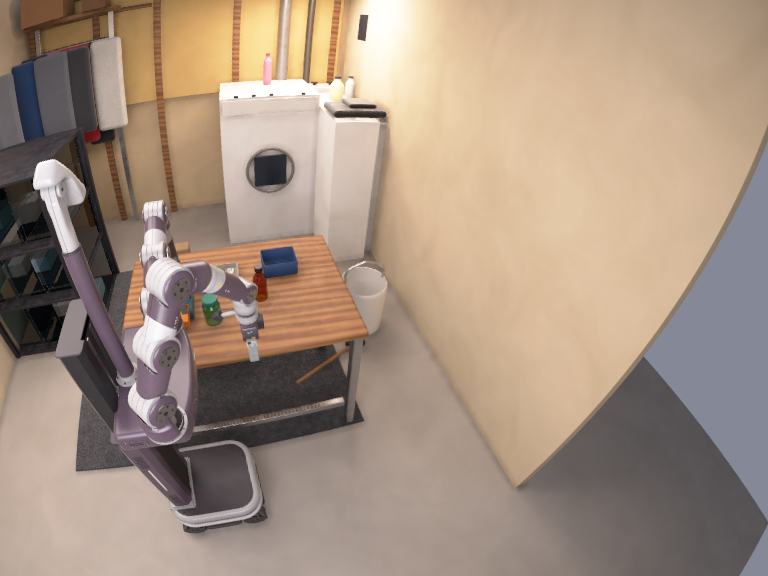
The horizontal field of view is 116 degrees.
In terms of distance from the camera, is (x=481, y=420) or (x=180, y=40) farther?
(x=180, y=40)

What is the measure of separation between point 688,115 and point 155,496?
2.784 meters

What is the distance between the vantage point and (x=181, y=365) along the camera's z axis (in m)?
1.016

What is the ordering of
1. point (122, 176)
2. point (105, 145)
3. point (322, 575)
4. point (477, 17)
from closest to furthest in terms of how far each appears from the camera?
point (322, 575)
point (477, 17)
point (105, 145)
point (122, 176)

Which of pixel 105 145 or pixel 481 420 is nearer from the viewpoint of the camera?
pixel 481 420

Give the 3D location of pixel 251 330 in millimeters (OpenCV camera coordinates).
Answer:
(-376, 121, 1033)

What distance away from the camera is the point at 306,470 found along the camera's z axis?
6.120 ft

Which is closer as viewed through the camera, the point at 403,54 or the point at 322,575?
the point at 322,575

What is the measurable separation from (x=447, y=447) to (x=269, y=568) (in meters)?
1.204

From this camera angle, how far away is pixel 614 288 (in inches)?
47.63

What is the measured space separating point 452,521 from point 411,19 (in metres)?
3.067

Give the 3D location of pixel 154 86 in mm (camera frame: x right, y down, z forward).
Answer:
(-2149, -1887, 2766)

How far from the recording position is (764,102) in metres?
0.558

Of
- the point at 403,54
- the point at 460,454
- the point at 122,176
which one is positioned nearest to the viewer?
the point at 460,454

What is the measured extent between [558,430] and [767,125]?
1.483 meters

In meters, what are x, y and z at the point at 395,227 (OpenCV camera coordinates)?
(0.089, -0.467, 2.912)

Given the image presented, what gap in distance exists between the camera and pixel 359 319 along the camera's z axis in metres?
1.681

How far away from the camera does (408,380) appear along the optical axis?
7.994ft

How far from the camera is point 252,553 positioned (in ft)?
4.785

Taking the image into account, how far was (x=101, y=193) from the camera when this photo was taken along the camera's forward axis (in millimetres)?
3188

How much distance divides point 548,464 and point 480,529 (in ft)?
2.074

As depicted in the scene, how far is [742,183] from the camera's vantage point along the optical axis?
69.3 centimetres

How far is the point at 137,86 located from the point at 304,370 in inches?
118.95
